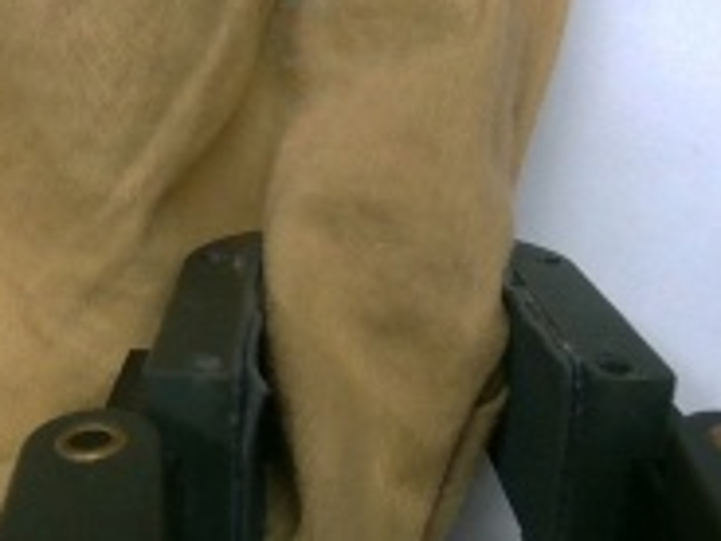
Could you work out the distance between the spot at pixel [440, 480] and the spot at pixel [668, 17] in millimeters? -> 89 mm
what is distance of the spot at pixel [436, 96] to the camera
Report lengths in millimeters. -> 91 mm
Give an estimate of the distance between the spot at pixel [190, 131] and the spot at pixel [687, 56]. Report lengths in millimeters. -> 82 mm
What's the depth of the spot at pixel [190, 131] in this frame in millimeters? -> 99 mm
Estimate the distance between the camera and the spot at pixel [687, 56]. Report lengths in millimeters. -> 136 mm
please estimate depth for the spot at pixel [197, 88]
Report lengths in millimeters. -> 99 mm
Tell me which of the spot at pixel [327, 201] and the spot at pixel [668, 17] sits nearer to the lens. -> the spot at pixel [327, 201]
